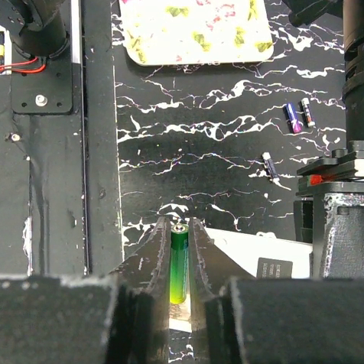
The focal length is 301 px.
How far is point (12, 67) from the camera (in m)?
0.367
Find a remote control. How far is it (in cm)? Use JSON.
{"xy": [243, 248], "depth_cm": 15.1}
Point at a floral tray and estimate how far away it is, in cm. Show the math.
Pixel: (197, 31)
Edges: (122, 33), (270, 33)
Apparent span = 270 - 122 = 148 px
True span ~ 21.9 cm
Distance = focal length * true span / apparent span = 301 * 21.9 / 148 = 44.5 cm
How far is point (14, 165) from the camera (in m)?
0.351
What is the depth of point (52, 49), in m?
0.362
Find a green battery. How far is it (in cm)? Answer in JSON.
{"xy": [178, 263], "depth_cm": 13.8}
